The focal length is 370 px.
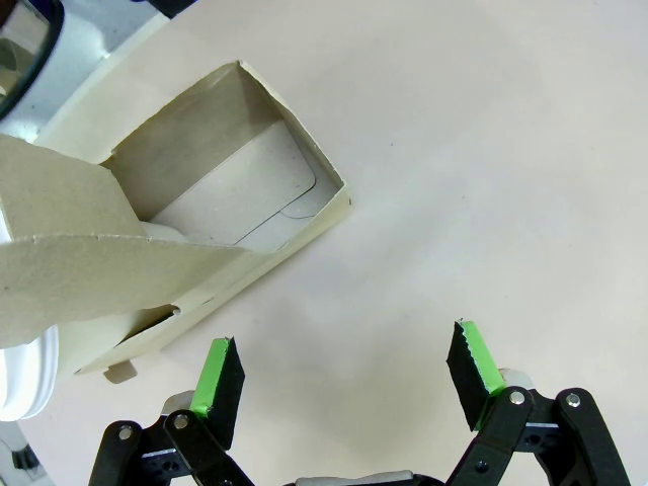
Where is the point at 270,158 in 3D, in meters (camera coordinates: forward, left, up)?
(0.250, 0.037, 0.063)

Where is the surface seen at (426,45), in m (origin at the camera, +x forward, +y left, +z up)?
(0.240, -0.077, 0.153)

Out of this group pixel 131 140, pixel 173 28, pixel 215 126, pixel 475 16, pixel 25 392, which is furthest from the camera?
pixel 173 28

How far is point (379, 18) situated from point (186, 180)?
7.58 inches

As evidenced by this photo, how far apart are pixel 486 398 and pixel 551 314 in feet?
0.540

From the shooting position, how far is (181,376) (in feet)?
0.822

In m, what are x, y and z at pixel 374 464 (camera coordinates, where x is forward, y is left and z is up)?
(0.227, -0.036, -0.152)

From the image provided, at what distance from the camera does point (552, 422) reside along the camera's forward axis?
0.079 m

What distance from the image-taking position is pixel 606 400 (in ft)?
0.669

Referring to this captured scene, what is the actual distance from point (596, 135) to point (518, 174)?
0.084 meters

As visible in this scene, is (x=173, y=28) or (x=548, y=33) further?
(x=173, y=28)

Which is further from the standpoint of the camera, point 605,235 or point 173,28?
point 173,28

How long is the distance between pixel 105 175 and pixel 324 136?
145 mm

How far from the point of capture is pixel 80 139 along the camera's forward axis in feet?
0.914

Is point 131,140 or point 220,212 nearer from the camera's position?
point 131,140

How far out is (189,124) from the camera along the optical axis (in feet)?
0.627

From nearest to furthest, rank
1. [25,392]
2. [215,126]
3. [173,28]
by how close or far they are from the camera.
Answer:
[25,392] < [215,126] < [173,28]

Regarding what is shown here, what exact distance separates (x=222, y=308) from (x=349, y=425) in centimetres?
12.1

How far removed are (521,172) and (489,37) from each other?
0.112 metres

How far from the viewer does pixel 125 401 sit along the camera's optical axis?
25.7 cm

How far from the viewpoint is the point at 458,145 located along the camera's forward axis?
23.3 cm

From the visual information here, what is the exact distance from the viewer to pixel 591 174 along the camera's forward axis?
0.217m

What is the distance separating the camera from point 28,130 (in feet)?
0.958
